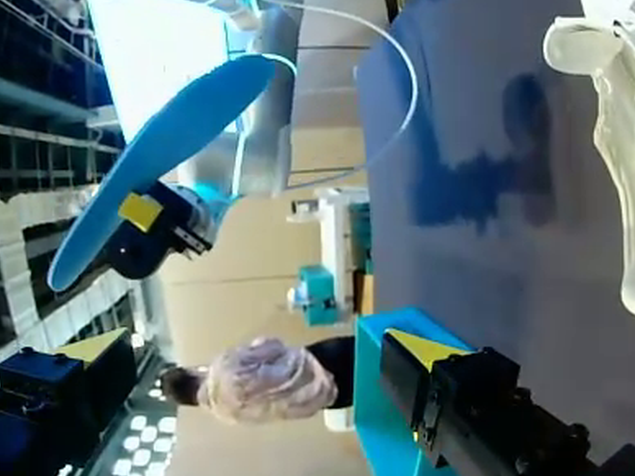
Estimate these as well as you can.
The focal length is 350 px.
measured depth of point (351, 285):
194.8 centimetres.
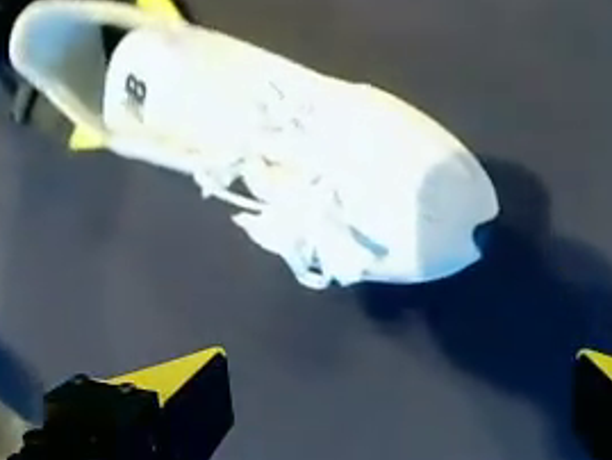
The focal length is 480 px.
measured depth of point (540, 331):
27.4 centimetres.
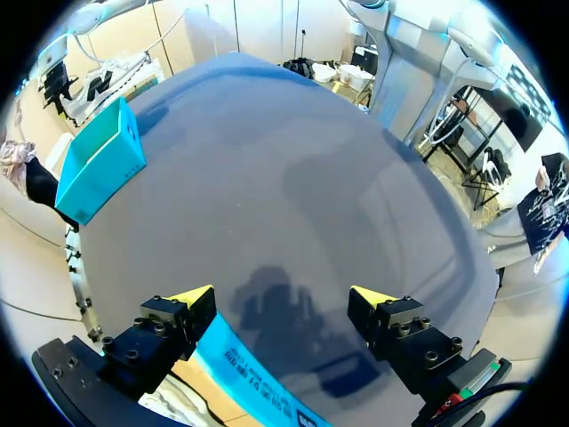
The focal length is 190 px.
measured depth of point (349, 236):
34.1 centimetres.
